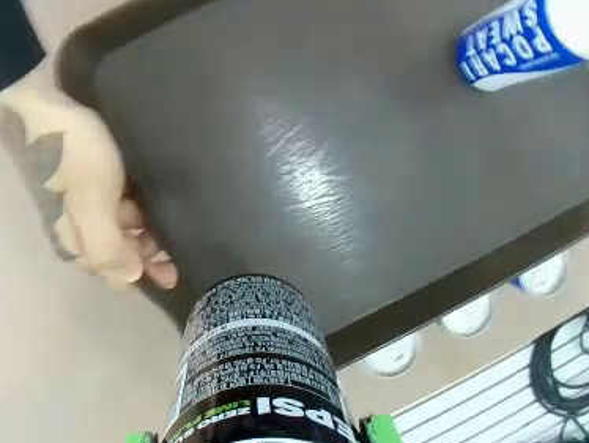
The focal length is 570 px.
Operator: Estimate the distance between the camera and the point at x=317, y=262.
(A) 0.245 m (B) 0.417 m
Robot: B
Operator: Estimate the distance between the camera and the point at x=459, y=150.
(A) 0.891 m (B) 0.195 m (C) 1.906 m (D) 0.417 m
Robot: D
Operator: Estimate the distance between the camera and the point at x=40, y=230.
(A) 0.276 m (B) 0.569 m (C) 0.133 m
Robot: B
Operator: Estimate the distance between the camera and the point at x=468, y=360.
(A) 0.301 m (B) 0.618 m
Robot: B
